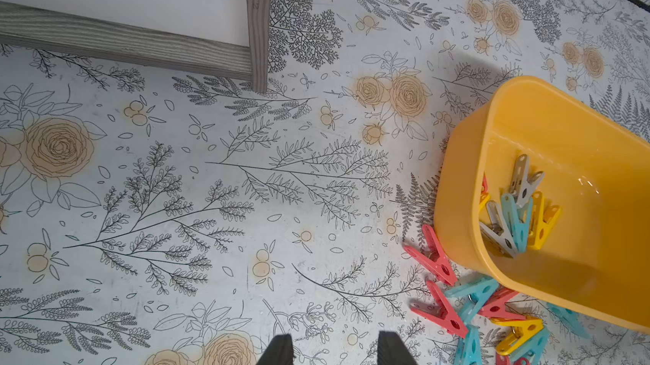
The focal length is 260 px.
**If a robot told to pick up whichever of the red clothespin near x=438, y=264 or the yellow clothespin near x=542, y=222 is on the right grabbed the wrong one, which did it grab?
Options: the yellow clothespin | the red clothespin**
the red clothespin

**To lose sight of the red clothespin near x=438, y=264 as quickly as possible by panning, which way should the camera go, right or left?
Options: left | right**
left

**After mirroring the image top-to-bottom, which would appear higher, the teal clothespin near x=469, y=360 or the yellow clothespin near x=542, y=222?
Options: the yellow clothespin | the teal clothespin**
the teal clothespin

